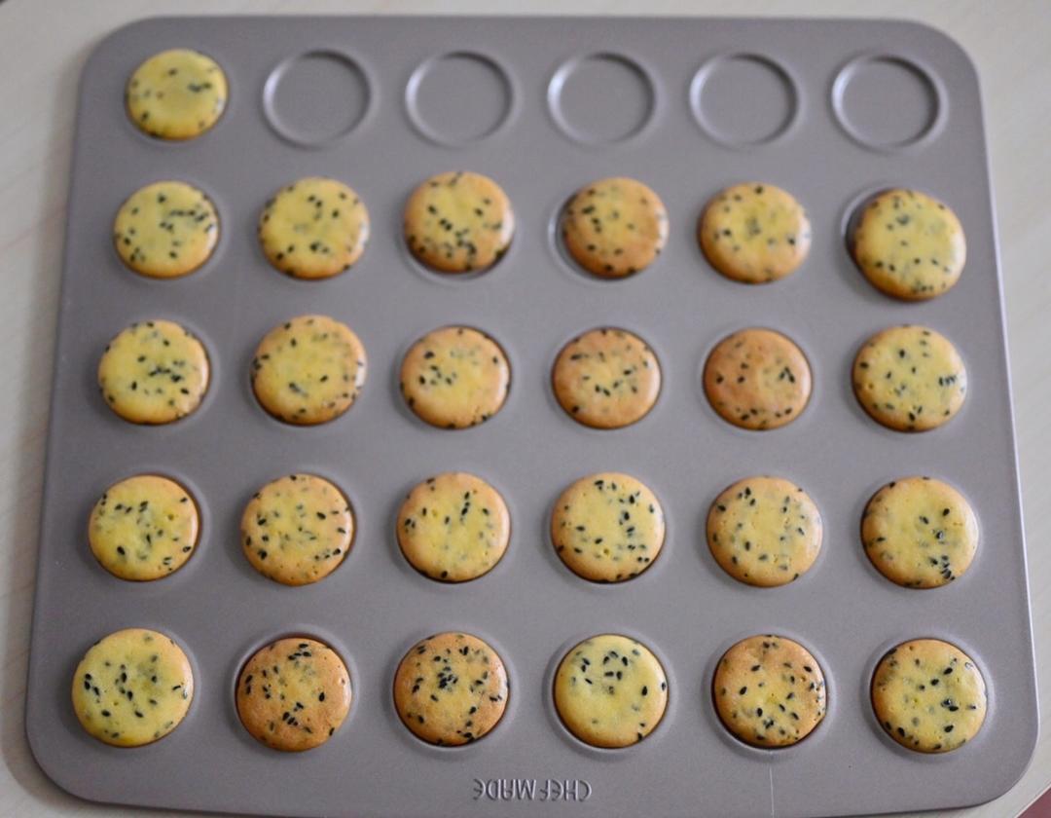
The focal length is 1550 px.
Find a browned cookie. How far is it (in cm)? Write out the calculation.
Location: (308, 370)
Opposite edges: (257, 397), (360, 342)
Size in pixels = √((360 - 257)² + (397 - 342)²) = 117 px
True size ≈ 3.3 cm
Depth = focal length · true size / size in pixels = 1550 · 3.3 / 117 = 43.7 cm
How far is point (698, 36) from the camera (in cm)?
46.2
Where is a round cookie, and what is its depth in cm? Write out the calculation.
Location: (132, 687)
Opposite edges: (80, 723), (184, 653)
Size in pixels = √((184 - 80)² + (723 - 653)²) = 125 px
True size ≈ 3.3 cm
Depth = focal length · true size / size in pixels = 1550 · 3.3 / 125 = 40.9 cm
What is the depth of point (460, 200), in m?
0.445
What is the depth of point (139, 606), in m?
0.420
